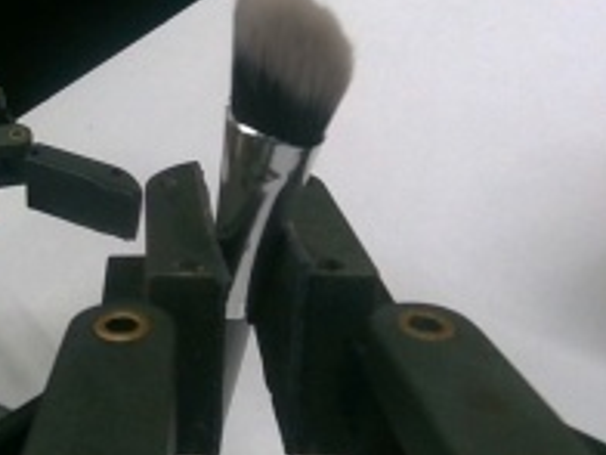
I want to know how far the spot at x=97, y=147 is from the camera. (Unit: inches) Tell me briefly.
Somewhere near 16.9 inches.

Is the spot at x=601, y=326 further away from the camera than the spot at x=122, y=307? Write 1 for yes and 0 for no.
1

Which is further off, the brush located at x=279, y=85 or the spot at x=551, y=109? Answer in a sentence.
I think the spot at x=551, y=109.

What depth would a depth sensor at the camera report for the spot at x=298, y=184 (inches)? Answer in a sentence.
Its depth is about 3.2 inches.

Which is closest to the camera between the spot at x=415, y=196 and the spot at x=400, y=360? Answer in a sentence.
The spot at x=400, y=360 is the nearer one.

